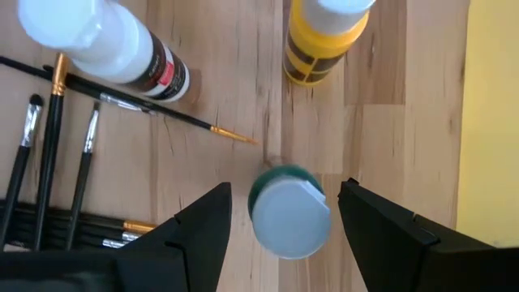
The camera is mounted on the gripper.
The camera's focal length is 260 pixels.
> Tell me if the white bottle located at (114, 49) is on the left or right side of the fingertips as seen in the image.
left
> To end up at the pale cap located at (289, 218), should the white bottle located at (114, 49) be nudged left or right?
right
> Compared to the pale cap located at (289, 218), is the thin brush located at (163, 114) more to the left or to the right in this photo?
left
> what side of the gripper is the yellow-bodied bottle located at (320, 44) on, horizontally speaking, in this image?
right
